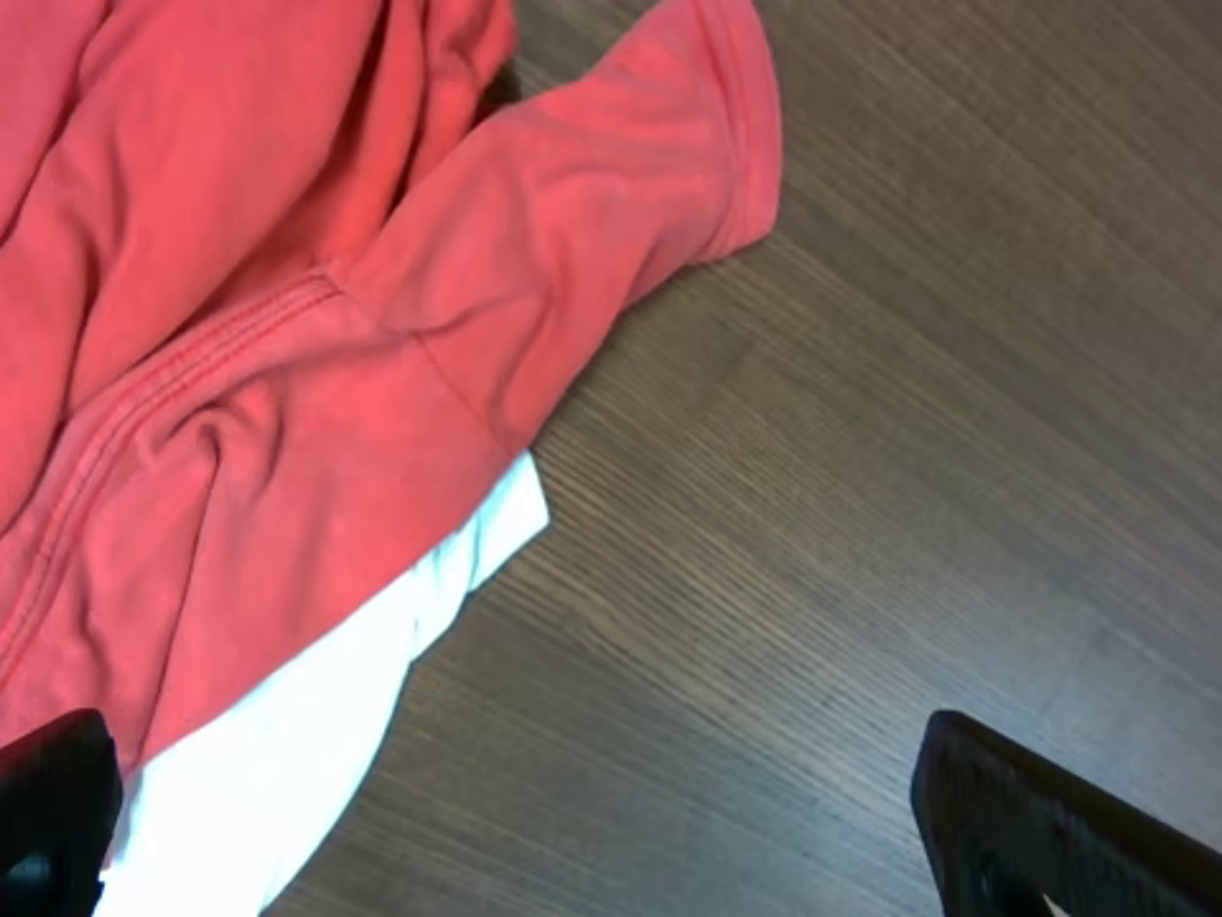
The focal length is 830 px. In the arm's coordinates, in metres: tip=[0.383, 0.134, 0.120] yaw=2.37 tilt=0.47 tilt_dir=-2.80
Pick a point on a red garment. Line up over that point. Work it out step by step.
Red garment: at (31, 187)
Spot straight below the gripper: (414, 572)
Offset right in the picture ≈ -0.082 m
Offset up in the picture ≈ 0.086 m
Picture right, in the arm's axes = (cos(yaw), sin(yaw)) = (cos(2.37), sin(2.37)) = (-0.717, 0.697)
Picture up, in the arm's axes = (-sin(yaw), cos(yaw)) = (-0.697, -0.717)
Move = offset right * picture right + offset up * picture up = -0.082 * (-0.717, 0.697) + 0.086 * (-0.697, -0.717) = (-0.001, -0.119) m
Target = tip + move = (0.383, 0.134) + (-0.001, -0.119) = (0.382, 0.015) m
Distance to move = sqrt((-0.001)^2 + (-0.119)^2) = 0.119 m
Lined up already (within 0.02 m)? 0.119 >= 0.02, so no
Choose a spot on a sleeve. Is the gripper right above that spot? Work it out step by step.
Sleeve: at (609, 187)
Spot straight below the gripper: (414, 572)
Offset right in the picture ≈ 0.047 m
Offset up in the picture ≈ 0.098 m
Picture right, in the arm's axes = (cos(yaw), sin(yaw)) = (cos(2.37), sin(2.37)) = (-0.717, 0.697)
Picture up, in the arm's axes = (-sin(yaw), cos(yaw)) = (-0.697, -0.717)
Move = offset right * picture right + offset up * picture up = 0.047 * (-0.717, 0.697) + 0.098 * (-0.697, -0.717) = (-0.102, -0.038) m
Target = tip + move = (0.383, 0.134) + (-0.102, -0.038) = (0.281, 0.096) m
Distance to move = sqrt((-0.102)^2 + (-0.038)^2) = 0.109 m
Lined up (within 0.02 m)? 0.109 >= 0.02, so no
